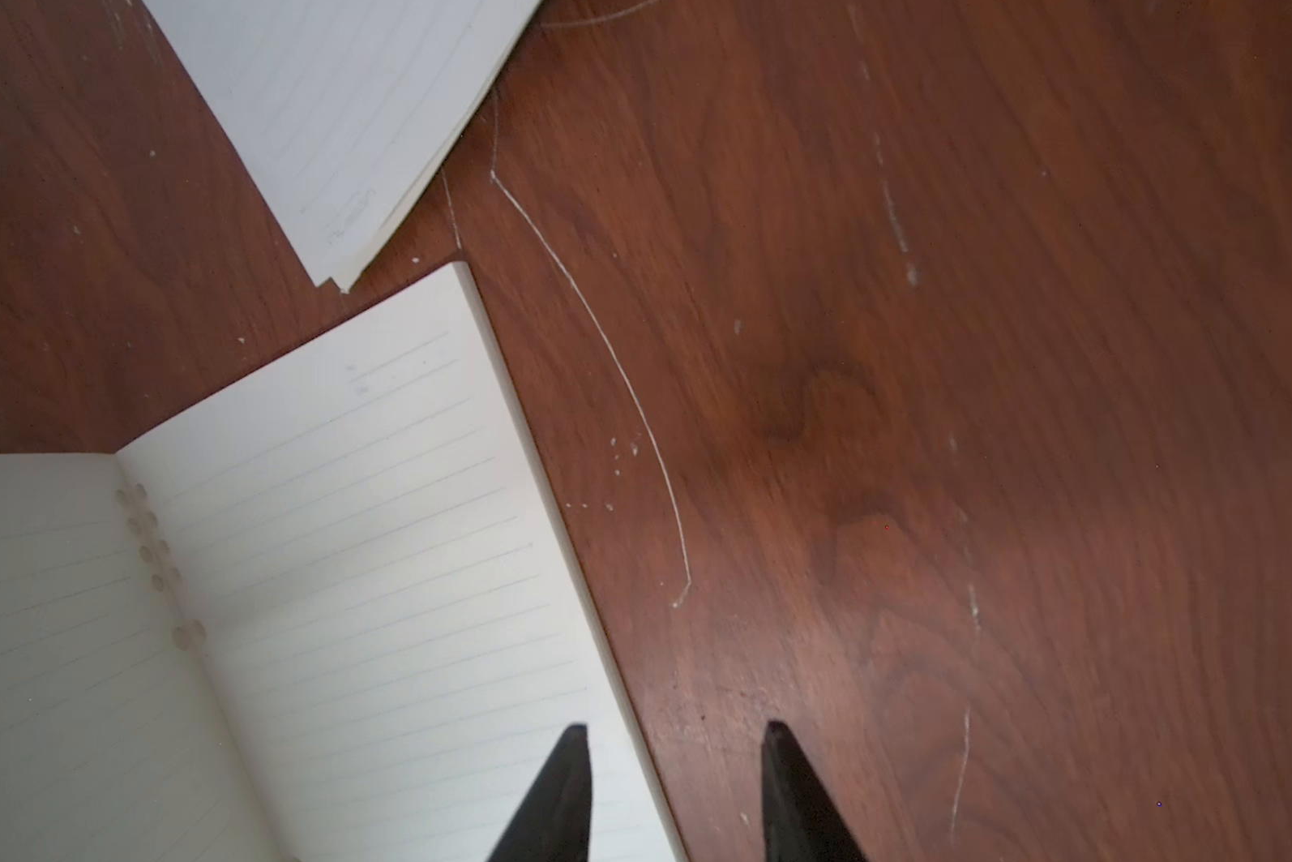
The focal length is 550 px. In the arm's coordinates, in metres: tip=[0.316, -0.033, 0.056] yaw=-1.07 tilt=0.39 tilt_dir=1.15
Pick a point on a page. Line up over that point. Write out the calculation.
Page: at (94, 812)
Where the gripper would land: (735, 633)
Error right in the image ≈ -0.172 m
Error up in the image ≈ -0.053 m
Image right, in the arm's axes = (cos(yaw), sin(yaw)) = (cos(-1.07), sin(-1.07)) = (0.480, -0.877)
Image up, in the arm's axes = (-sin(yaw), cos(yaw)) = (0.877, 0.480)
Move = error right · image right + error up · image up = -0.172 · (0.480, -0.877) + (-0.053) · (0.877, 0.480) = (-0.129, 0.125) m
Target = tip + move = (0.316, -0.033) + (-0.129, 0.125) = (0.187, 0.092) m
Distance to move = √((-0.129)² + 0.125²) = 0.180 m
Lined up before the move (within 0.02 m)? 0.180 ≥ 0.02, so no
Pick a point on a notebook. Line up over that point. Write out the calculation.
Notebook: at (267, 641)
Where the gripper would land: (735, 633)
Error right in the image ≈ -0.156 m
Error up in the image ≈ -0.023 m
Image right, in the arm's axes = (cos(yaw), sin(yaw)) = (cos(-1.07), sin(-1.07)) = (0.480, -0.877)
Image up, in the arm's axes = (-sin(yaw), cos(yaw)) = (0.877, 0.480)
Move = error right · image right + error up · image up = -0.156 · (0.480, -0.877) + (-0.023) · (0.877, 0.480) = (-0.095, 0.126) m
Target = tip + move = (0.316, -0.033) + (-0.095, 0.126) = (0.221, 0.093) m
Distance to move = √((-0.095)² + 0.126²) = 0.158 m
Lined up before the move (within 0.02 m)? 0.158 ≥ 0.02, so no
